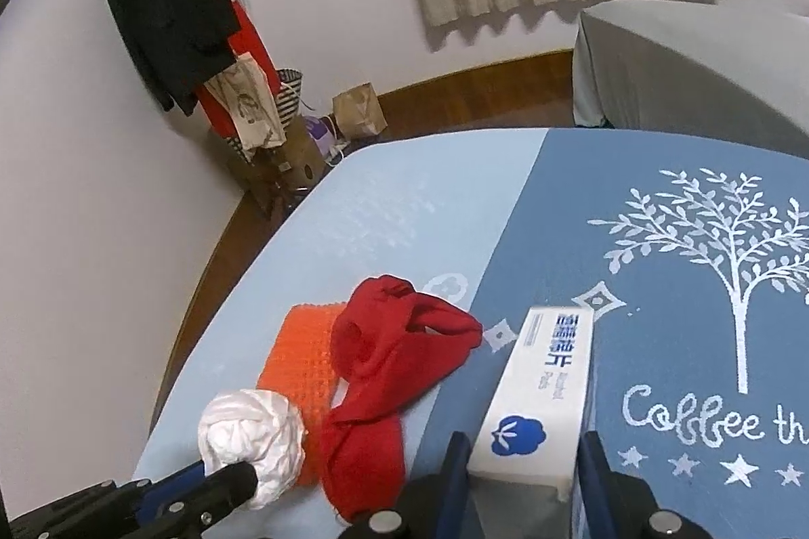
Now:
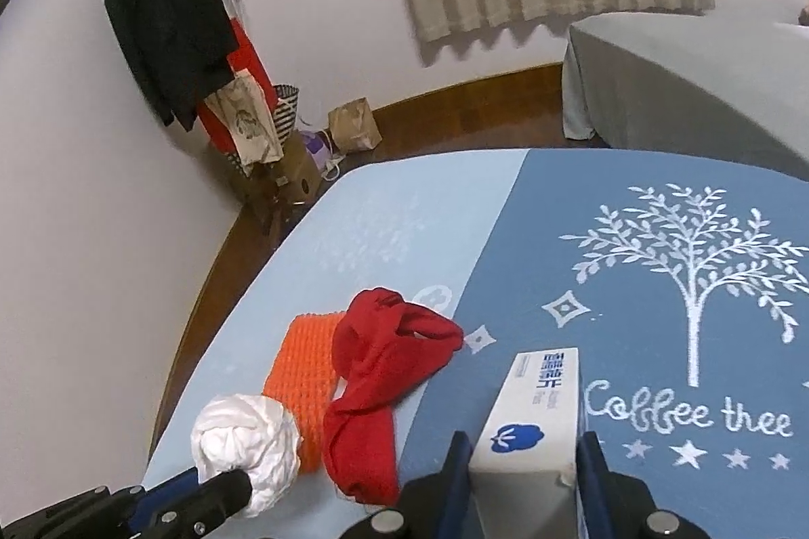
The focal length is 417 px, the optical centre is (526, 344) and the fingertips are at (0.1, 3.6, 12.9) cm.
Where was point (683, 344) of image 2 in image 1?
[730, 345]
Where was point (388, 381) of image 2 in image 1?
[396, 383]
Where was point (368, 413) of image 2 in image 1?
[372, 422]
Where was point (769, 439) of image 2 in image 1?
out of view
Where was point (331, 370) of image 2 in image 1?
[330, 370]
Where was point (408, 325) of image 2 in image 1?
[419, 319]
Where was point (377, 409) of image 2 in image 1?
[382, 418]
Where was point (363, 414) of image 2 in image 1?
[365, 423]
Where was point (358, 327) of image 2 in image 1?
[361, 322]
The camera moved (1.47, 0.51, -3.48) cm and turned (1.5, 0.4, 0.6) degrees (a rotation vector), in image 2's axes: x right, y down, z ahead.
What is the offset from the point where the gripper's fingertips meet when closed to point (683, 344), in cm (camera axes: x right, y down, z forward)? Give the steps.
Same point in image 1: (730, 345)
Lens distortion: too large to triangulate
Depth by eye: about 25.9 cm
Right of the camera: about 10.3 cm
Down from the camera: about 0.0 cm
Offset = (right, down, depth) - fingertips = (10.3, 0.0, 25.9) - (0.1, 3.6, 12.9) = (10.2, -3.6, 13.0) cm
Between the fingers? no
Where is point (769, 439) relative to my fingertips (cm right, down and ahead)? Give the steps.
Same point in image 1: out of view, so can't triangulate
Depth by eye: about 20.9 cm
Right of the camera: about 14.2 cm
Down from the camera: about 5.6 cm
Offset = (right, down, depth) - fingertips = (14.2, 5.6, 20.9) - (0.1, 3.6, 12.9) = (14.1, 2.0, 8.0) cm
Between the fingers? no
